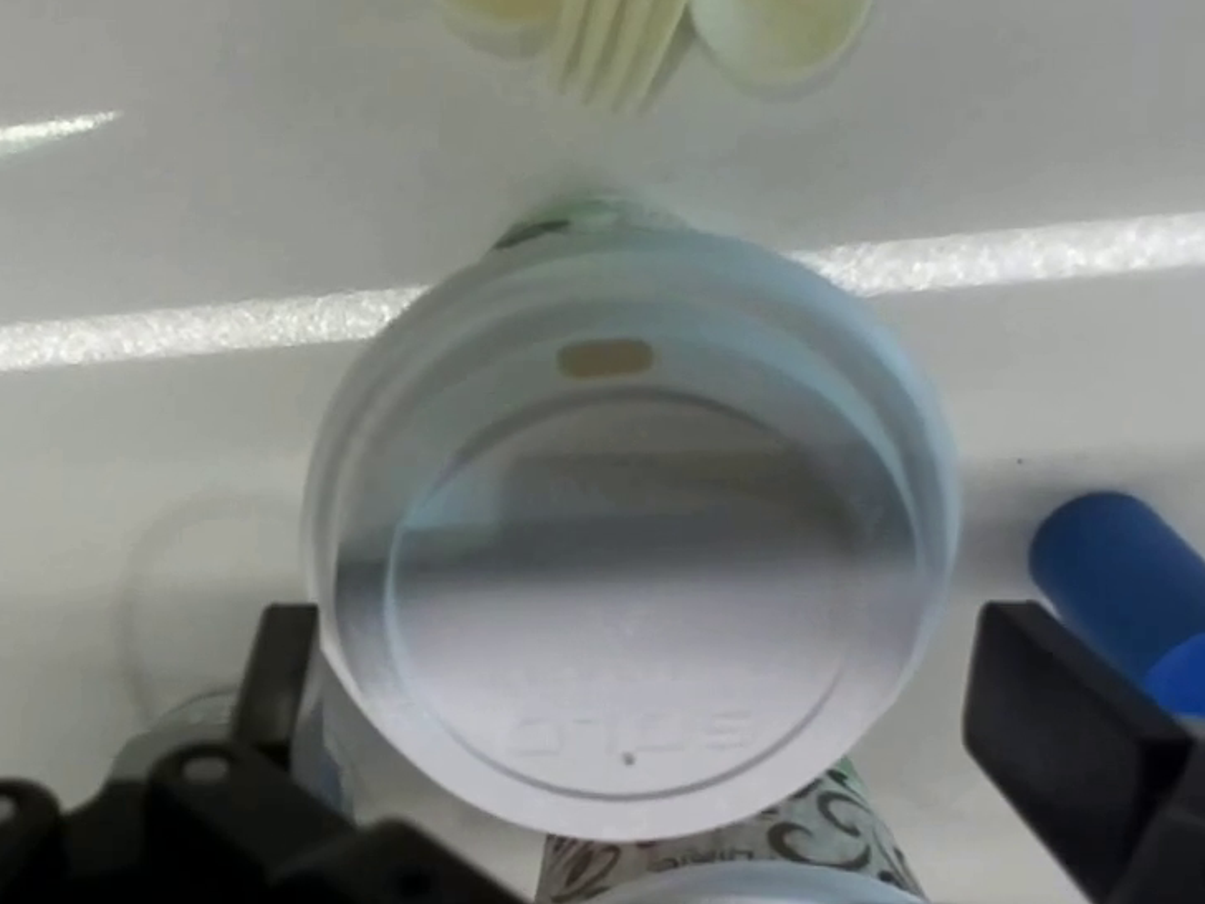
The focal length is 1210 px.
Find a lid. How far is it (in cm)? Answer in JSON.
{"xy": [633, 563], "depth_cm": 15.2}
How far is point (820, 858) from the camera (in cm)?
20.6
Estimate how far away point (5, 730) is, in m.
0.335
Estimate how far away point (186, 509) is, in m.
0.301
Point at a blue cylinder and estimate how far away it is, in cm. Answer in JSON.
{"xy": [1162, 605], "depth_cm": 23.6}
